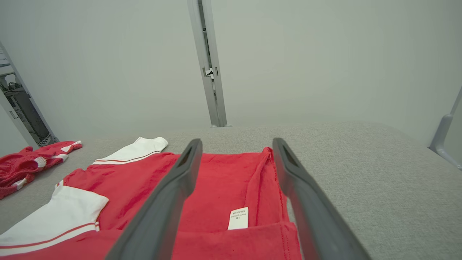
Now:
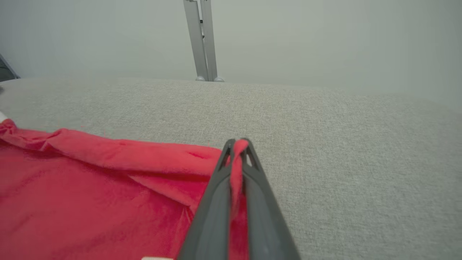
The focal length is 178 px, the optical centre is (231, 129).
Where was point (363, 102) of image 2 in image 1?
[327, 128]
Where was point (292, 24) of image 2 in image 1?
[277, 84]
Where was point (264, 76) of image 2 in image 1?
[262, 120]
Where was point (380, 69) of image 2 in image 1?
[344, 106]
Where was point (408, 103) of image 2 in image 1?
[355, 125]
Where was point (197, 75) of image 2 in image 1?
[212, 124]
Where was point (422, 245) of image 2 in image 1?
[355, 183]
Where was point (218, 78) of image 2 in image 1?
[227, 124]
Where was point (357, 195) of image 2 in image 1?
[324, 168]
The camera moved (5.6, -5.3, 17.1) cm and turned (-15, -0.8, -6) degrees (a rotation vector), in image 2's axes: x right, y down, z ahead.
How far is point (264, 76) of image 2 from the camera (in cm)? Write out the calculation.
In image 1: (262, 120)
Lens distortion: small
Corrected for the turn = (262, 120) rotated by (15, 0.8, 6) degrees = (269, 75)
Disparity in x = 269 - 264 = 5 px, too small to triangulate
Estimated depth ~ 60.2 cm
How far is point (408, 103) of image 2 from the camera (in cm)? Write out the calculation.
In image 1: (355, 125)
Lens distortion: too large to triangulate
Estimated depth ~ 26.9 cm
